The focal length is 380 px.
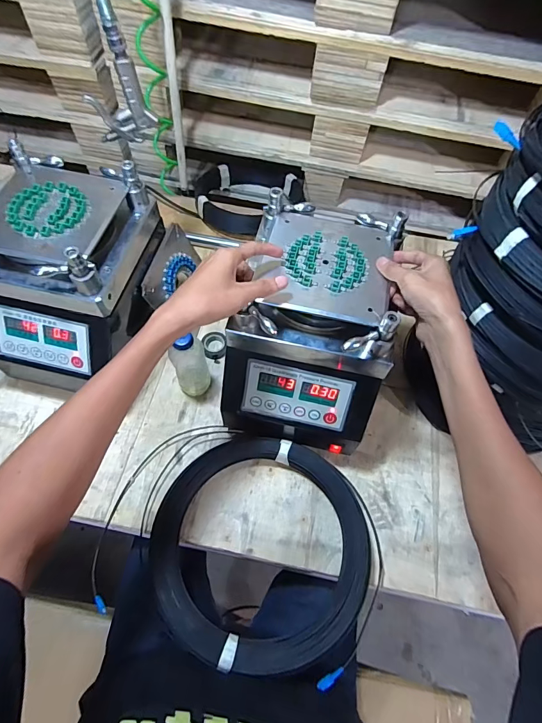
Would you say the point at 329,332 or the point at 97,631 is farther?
the point at 97,631

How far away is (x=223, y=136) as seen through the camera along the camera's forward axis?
3.066 ft

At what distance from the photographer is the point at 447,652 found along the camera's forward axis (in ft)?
3.746

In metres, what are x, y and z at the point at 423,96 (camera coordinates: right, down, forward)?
(0.326, -0.568, 0.820)

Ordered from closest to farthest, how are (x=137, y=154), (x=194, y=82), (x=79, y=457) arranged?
(x=79, y=457) → (x=194, y=82) → (x=137, y=154)

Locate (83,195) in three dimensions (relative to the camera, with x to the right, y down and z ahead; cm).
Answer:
(-27.1, -24.0, 55.4)

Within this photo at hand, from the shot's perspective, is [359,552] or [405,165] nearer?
[359,552]

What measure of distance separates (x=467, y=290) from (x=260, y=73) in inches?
27.07

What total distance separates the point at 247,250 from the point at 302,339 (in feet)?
0.433

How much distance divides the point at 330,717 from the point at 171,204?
999 millimetres

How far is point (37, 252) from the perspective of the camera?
0.510m

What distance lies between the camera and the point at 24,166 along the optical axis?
0.584 metres

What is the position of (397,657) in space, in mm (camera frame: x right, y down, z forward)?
(388, 906, 1174)

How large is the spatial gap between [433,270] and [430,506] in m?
0.397

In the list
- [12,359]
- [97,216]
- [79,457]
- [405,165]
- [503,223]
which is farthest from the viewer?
[405,165]

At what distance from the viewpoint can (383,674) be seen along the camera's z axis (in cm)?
64.1

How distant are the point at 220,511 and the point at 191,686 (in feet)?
0.708

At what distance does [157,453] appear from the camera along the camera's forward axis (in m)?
0.654

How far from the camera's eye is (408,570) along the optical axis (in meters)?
0.589

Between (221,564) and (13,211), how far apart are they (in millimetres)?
1114

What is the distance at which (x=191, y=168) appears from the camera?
105.6 centimetres

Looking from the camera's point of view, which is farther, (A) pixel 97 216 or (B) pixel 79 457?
(A) pixel 97 216

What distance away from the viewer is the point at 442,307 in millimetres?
412
